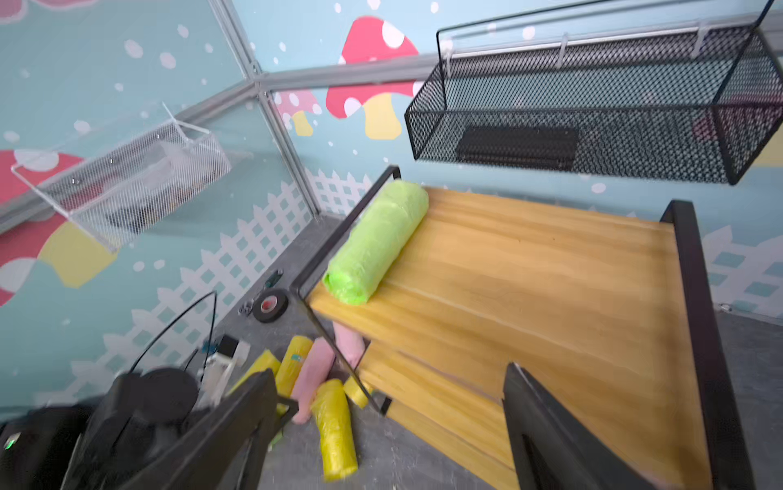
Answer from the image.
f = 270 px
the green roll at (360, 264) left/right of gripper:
Left.
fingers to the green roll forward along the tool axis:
6 inches.
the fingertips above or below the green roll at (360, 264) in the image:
Below.
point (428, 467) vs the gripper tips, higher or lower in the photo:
Lower.
